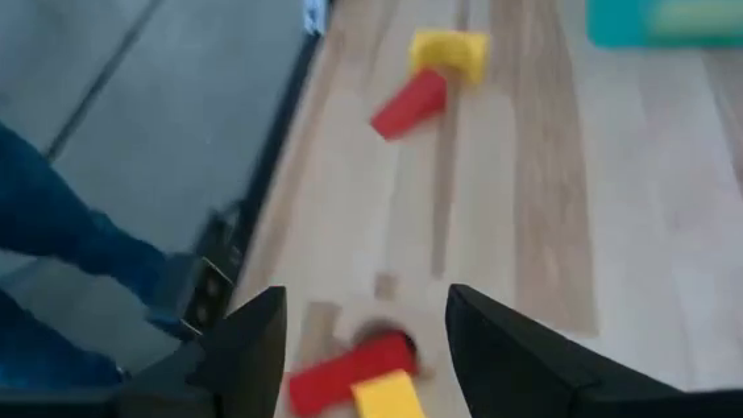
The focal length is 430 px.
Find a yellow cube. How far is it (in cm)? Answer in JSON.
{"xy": [393, 416], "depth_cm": 21.9}
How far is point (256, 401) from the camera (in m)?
0.08
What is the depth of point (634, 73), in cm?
33.3
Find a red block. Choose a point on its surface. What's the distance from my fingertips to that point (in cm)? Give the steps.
Where the fingertips would meet: pixel (368, 305), depth ≈ 10.9 cm
Red block: pixel (319, 387), depth ≈ 24.8 cm
Forward = object depth - fingertip depth = 24.8 - 10.9 = 13.9 cm
Right of the fingertips ≈ -1.5 cm
Down from the fingertips ≈ 7.1 cm
Total distance = √(forward² + right² + down²) = √(13.9² + (-1.5)² + 7.1²) = 15.7 cm
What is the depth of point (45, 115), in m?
1.90
